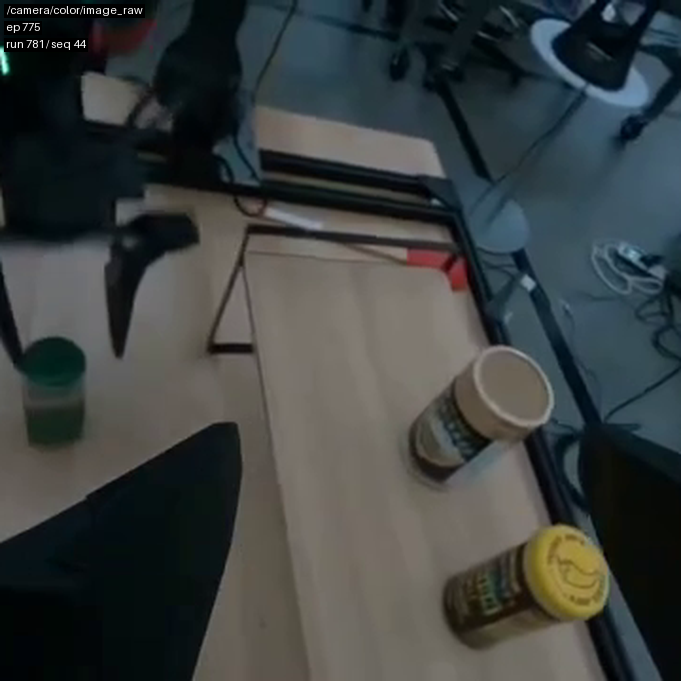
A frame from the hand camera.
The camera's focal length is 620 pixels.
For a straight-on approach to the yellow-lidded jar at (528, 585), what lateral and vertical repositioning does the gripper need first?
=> right by 8.6 centimetres and down by 18.7 centimetres
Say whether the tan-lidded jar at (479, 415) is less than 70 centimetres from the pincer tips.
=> yes
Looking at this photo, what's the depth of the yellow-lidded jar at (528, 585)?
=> 33.6 centimetres
